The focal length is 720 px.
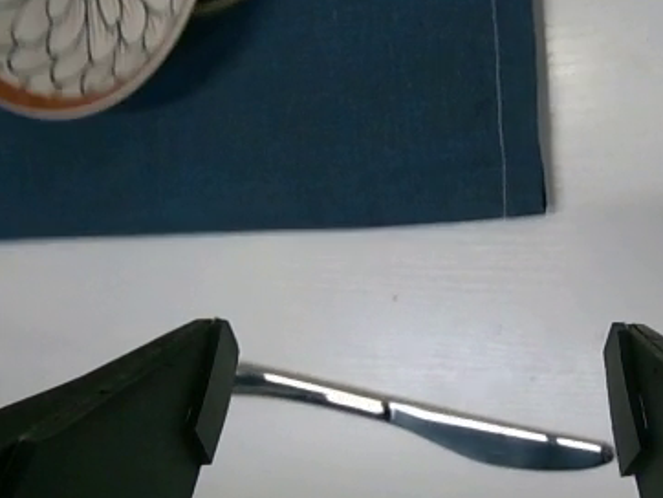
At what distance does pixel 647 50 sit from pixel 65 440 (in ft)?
0.829

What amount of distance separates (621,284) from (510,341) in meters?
0.059

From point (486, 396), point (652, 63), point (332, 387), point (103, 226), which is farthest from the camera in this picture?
point (103, 226)

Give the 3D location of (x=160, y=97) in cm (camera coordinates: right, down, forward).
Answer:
(-8.6, -7.7, 38.4)

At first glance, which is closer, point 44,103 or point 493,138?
point 493,138

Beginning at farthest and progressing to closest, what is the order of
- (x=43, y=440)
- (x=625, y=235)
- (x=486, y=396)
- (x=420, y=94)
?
(x=486, y=396) → (x=420, y=94) → (x=625, y=235) → (x=43, y=440)

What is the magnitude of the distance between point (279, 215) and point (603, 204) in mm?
158

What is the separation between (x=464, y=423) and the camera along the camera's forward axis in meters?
0.345

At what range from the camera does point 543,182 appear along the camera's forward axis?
295mm

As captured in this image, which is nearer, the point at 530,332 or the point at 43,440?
the point at 43,440

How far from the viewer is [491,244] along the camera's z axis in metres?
0.317

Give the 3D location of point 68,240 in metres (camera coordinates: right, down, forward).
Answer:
(-0.150, -0.005, 0.445)

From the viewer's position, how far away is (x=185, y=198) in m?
0.392

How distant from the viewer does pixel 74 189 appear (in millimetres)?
429

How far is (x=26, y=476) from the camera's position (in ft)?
0.290

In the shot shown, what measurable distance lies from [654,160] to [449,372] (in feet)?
0.454

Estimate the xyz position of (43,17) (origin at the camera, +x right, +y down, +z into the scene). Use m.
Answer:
(-0.148, -0.121, 0.398)

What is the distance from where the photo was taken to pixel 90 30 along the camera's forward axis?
1.265ft

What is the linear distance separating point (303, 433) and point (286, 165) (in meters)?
0.145

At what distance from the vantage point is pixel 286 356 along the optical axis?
15.27 inches

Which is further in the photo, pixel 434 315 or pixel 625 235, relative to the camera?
pixel 434 315

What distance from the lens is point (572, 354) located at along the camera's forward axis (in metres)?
0.310
